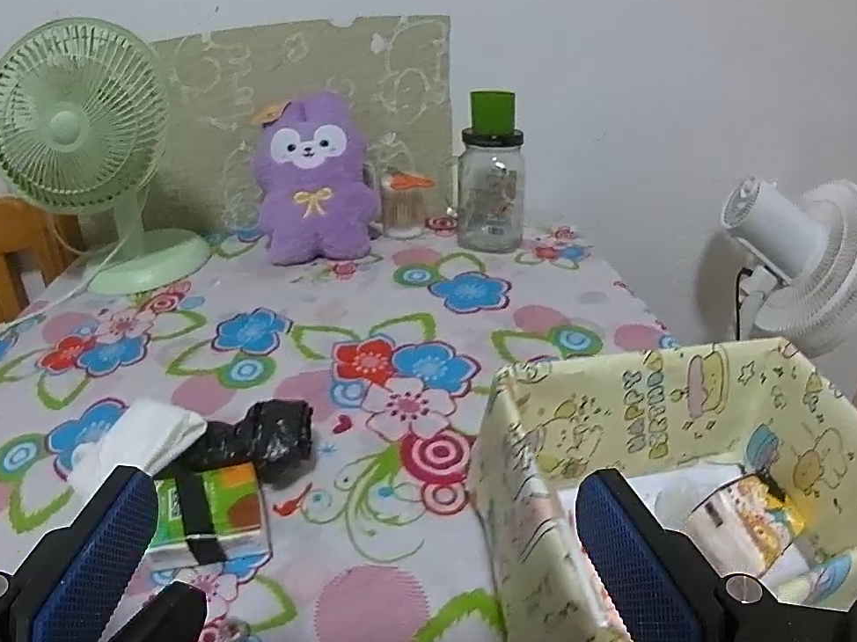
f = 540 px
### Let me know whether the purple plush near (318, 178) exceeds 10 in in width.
No.

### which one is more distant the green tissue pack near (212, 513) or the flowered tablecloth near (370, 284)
The flowered tablecloth.

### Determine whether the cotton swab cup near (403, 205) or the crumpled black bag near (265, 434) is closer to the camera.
The crumpled black bag.

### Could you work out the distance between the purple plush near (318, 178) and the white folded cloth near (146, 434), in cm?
38.4 cm.

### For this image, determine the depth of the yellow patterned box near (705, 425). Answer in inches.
10.7 in.

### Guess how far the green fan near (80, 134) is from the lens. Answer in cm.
46.3 cm.

